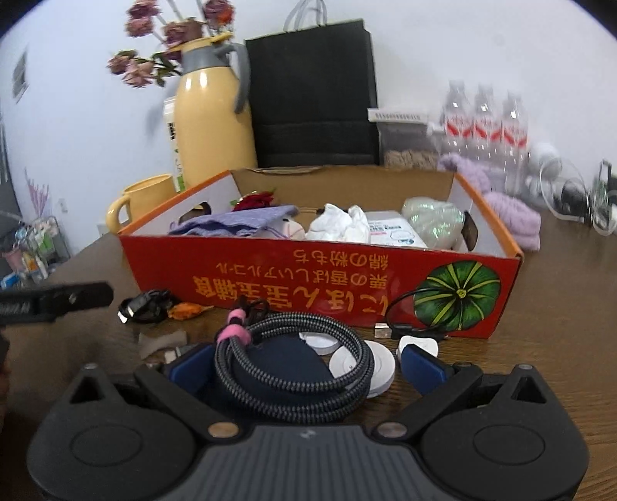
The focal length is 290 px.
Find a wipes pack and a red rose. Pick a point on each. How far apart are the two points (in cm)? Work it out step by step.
Wipes pack: at (390, 231), depth: about 23.8 cm
Red rose: at (255, 200), depth: about 37.0 cm
Offset across the image: about 15.5 cm
Depth offset = 37.0 - 23.8 = 13.2 cm
Distance = sqrt(offset across the image^2 + depth offset^2) = sqrt(15.5^2 + 13.2^2) = 20.4 cm
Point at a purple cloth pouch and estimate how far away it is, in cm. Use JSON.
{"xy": [239, 224], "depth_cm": 21.7}
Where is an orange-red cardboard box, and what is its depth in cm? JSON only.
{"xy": [320, 278], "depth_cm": 18.9}
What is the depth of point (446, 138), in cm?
46.5
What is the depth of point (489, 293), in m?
0.160
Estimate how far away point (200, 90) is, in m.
0.369
